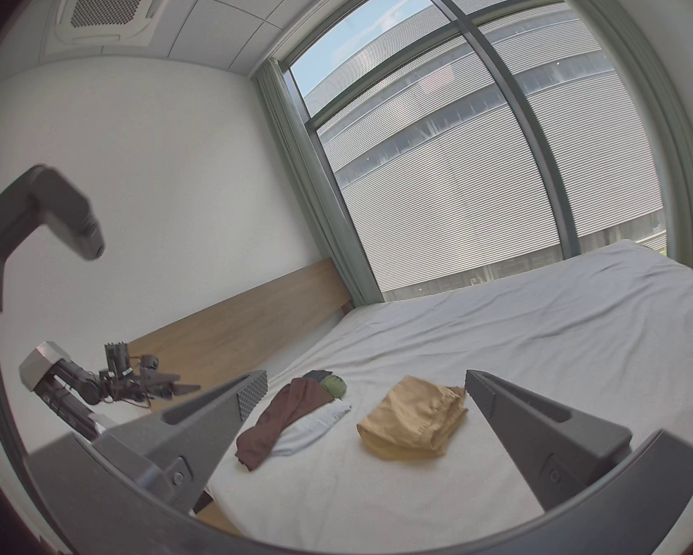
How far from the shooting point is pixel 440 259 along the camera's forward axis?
1389mm

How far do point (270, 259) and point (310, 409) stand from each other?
1.003m

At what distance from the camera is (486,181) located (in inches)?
42.31

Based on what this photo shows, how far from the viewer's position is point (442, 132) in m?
1.114

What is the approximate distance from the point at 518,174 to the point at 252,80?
8.432 feet

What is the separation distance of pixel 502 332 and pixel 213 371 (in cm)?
126.7

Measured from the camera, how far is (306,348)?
1.372m

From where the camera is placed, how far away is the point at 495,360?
544mm

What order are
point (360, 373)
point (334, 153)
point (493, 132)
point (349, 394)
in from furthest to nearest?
point (334, 153) → point (493, 132) → point (360, 373) → point (349, 394)

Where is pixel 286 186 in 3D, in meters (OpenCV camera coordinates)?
(-0.512, -0.747, 1.678)

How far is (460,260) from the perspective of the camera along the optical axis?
1312 mm

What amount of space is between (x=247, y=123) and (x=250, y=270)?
129.1 cm

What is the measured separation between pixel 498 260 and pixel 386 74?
5.020 feet

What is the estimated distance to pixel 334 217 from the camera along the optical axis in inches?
61.60

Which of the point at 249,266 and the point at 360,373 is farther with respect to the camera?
the point at 249,266

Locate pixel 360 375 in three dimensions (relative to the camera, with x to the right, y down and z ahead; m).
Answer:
(0.053, 0.393, 0.815)

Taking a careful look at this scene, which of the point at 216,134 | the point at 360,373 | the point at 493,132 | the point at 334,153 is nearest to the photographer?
the point at 360,373

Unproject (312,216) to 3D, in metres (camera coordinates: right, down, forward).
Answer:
(-0.279, -0.493, 1.695)

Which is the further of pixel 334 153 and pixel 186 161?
pixel 334 153

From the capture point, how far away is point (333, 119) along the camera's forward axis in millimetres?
1509

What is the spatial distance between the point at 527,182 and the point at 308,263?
161.2cm

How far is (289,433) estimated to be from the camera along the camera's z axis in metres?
0.591

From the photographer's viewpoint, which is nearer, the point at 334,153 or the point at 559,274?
the point at 559,274
